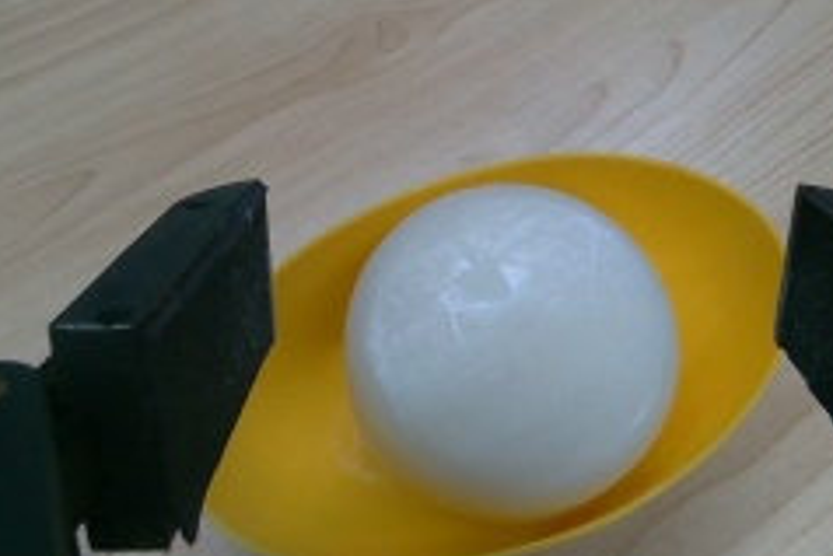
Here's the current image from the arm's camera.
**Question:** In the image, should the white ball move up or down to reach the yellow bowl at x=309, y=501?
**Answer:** down

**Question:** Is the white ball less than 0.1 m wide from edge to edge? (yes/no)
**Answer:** Yes

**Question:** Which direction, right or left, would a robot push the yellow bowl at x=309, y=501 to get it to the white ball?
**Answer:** right

